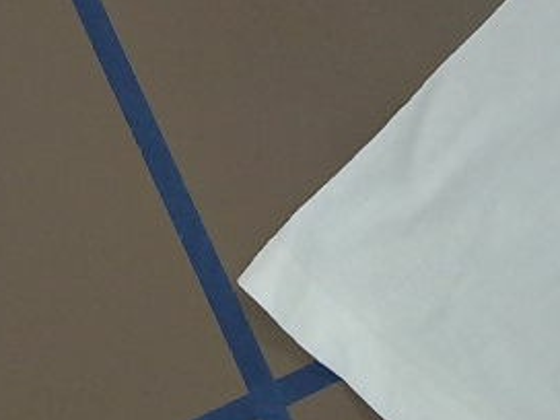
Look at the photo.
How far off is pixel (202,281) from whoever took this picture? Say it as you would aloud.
thirty-five centimetres
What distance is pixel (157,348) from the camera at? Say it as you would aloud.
thirty-five centimetres
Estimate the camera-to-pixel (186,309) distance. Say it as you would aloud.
thirty-five centimetres
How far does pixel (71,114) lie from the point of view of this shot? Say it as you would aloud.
thirty-six centimetres
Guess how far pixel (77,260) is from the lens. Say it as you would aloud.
thirty-five centimetres
